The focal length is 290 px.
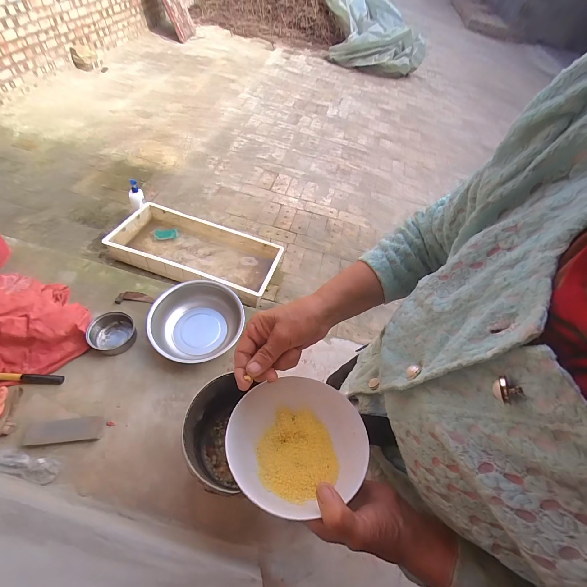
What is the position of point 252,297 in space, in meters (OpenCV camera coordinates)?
(-0.203, 0.021, 1.450)

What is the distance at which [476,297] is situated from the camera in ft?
0.69

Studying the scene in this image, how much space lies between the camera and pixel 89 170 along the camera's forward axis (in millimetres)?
2038

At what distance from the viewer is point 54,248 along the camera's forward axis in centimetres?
148.2

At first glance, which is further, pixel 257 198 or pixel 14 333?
pixel 257 198

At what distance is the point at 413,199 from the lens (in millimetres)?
2294

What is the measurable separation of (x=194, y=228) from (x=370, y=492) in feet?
5.48

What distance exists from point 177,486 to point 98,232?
1382 mm

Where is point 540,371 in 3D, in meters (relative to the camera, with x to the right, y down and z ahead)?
(0.130, 0.041, 0.153)

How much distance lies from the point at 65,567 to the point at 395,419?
459 millimetres

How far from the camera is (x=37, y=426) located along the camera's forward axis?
979 mm

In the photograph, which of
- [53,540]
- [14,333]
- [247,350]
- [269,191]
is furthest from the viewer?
[269,191]

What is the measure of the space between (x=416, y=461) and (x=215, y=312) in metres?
1.20

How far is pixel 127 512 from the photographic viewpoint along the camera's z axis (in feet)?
2.76

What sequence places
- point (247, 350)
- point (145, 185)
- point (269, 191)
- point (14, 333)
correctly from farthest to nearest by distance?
point (269, 191)
point (145, 185)
point (14, 333)
point (247, 350)

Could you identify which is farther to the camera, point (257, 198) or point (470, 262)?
point (257, 198)

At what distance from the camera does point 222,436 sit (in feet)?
3.37

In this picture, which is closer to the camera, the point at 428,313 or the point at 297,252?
the point at 428,313

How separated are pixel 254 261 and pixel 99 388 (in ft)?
3.05

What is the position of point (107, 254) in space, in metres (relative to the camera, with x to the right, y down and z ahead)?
(-0.984, -0.205, 1.543)

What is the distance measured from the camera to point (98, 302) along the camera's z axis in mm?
1318

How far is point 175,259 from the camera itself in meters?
1.61

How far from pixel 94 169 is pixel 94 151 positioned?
10.81 inches
